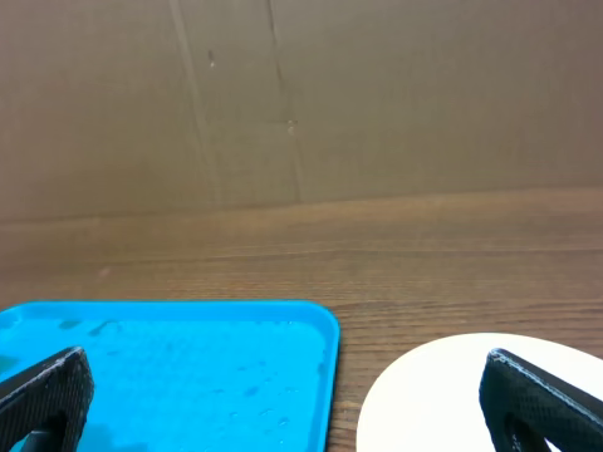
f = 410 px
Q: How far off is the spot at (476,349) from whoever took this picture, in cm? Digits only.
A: 29.8
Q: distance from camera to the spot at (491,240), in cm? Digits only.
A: 47.0
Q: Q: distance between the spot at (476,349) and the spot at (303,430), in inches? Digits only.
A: 5.4
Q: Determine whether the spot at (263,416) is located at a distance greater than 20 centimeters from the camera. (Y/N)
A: Y
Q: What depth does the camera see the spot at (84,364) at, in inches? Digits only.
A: 3.7
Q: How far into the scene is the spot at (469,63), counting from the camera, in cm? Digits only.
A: 52.3
